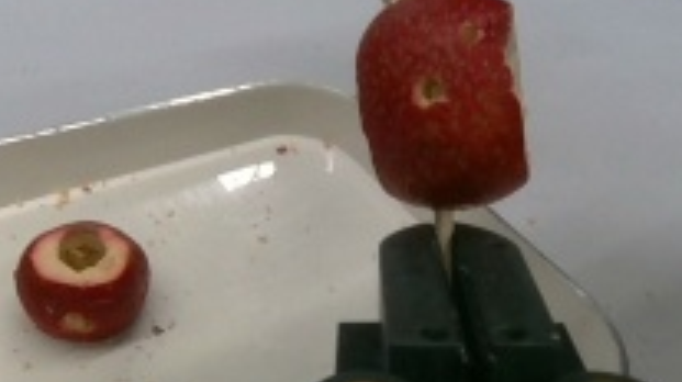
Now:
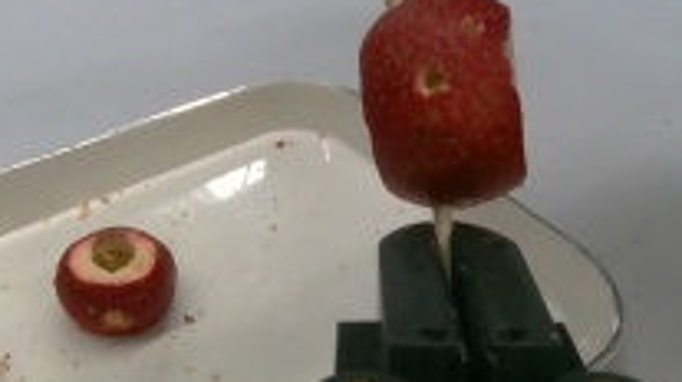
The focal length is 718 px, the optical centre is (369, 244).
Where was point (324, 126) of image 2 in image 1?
[330, 135]
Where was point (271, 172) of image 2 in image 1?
[269, 179]
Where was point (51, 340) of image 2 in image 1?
[3, 338]
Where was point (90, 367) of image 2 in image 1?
[42, 372]
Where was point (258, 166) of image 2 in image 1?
[256, 170]
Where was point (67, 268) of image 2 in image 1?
[30, 261]
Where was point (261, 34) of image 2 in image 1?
[278, 33]
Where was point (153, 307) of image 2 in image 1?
[118, 314]
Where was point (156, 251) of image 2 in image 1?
[129, 253]
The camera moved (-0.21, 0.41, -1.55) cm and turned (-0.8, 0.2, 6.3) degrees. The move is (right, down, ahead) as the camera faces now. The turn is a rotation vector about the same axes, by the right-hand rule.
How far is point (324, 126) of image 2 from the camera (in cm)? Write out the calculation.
Match in image 1: (330, 135)
Lens distortion: small
Without the rotation = (330, 135) rotated by (0.8, -0.2, -6.3) degrees = (315, 130)
Parallax in x = 315 - 324 = -9 px, too small to triangulate
Depth: about 26.2 cm
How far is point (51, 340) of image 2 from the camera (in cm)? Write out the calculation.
Match in image 1: (3, 338)
Lens distortion: small
Without the rotation = (3, 338) rotated by (0.8, -0.2, -6.3) degrees = (13, 368)
Parallax in x = 13 - 51 = -38 px
Pixels from centre = 13 - 369 = -356 px
Depth = (focal length * move right - pixels from centre * move ahead) / parallax = (718 * (-0.21) - (-356) * (-1.55)) / (-38) = (-150.78 - 551.8) / (-38) = -702.58 / (-38) = 18.5 cm
